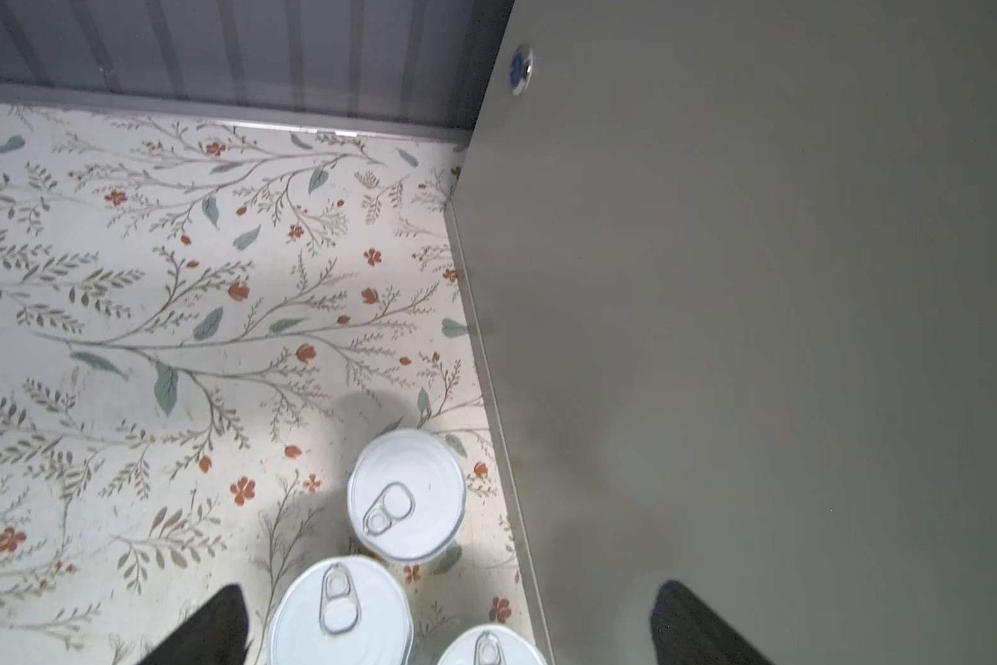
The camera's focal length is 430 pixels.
> Could a parallel gripper set to 41 mm close around the can located at [409, 480]?
Options: No | Yes
No
> Work out how far the can located at [409, 480] is from the camera's viewpoint.
Options: 268 mm | 446 mm
268 mm
> How far is the lid located at [341, 623] from me, looking through this camera?
Options: 116 mm | 231 mm | 457 mm
231 mm
